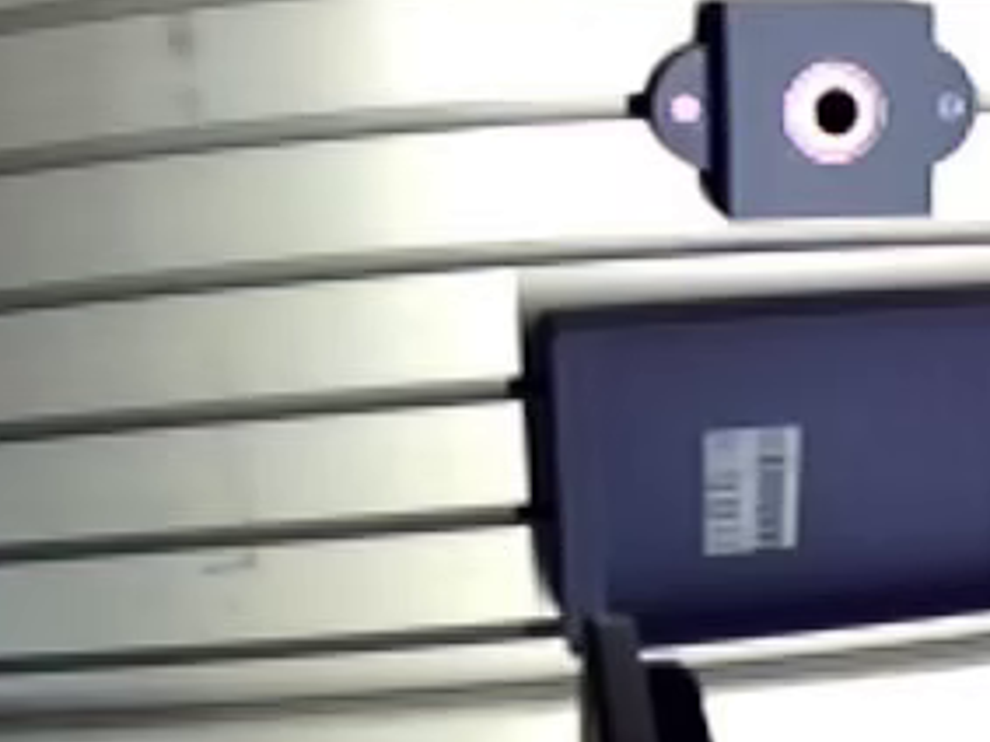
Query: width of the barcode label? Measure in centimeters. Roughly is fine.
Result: 4
